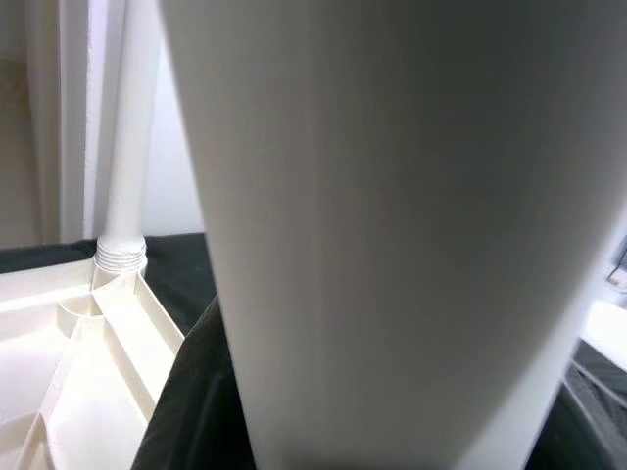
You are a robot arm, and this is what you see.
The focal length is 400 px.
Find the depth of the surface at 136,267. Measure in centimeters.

51.4cm

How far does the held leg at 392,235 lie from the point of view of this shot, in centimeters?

4.7cm

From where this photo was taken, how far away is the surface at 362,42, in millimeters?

41mm

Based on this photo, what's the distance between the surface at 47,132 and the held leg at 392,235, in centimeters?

78.7cm

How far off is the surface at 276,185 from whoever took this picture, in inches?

1.9in

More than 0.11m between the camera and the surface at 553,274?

no

